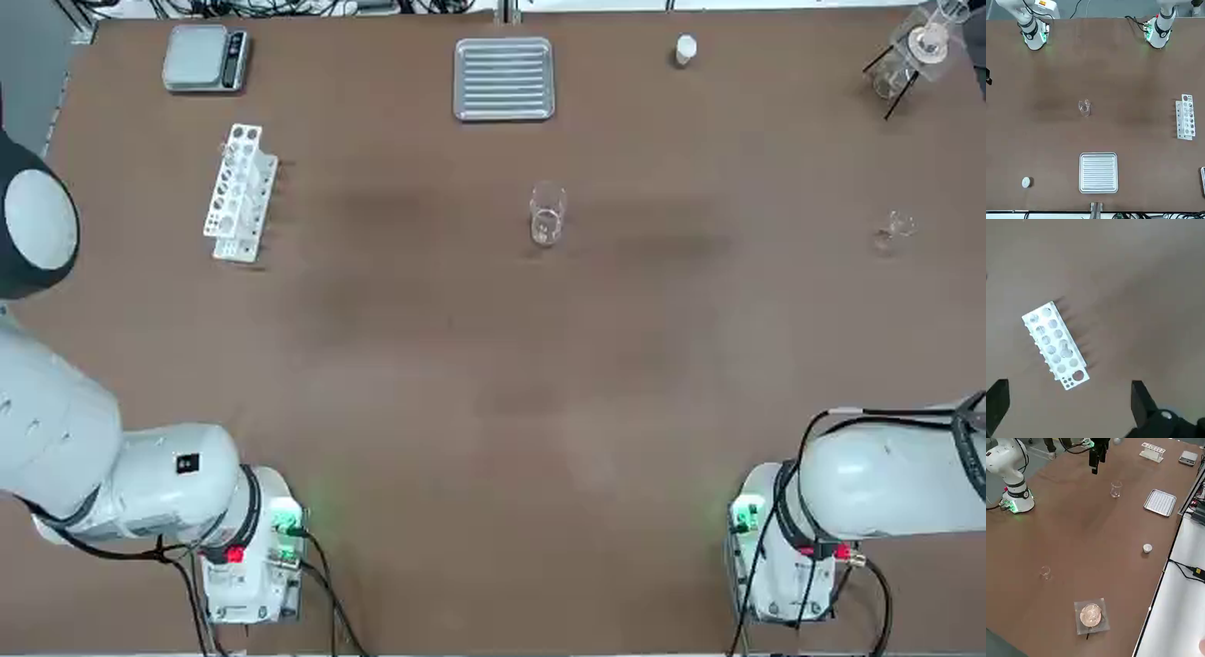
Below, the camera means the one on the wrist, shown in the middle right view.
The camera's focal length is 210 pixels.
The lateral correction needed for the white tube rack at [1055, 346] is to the left.
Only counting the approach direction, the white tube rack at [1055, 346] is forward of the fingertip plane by 14 inches.
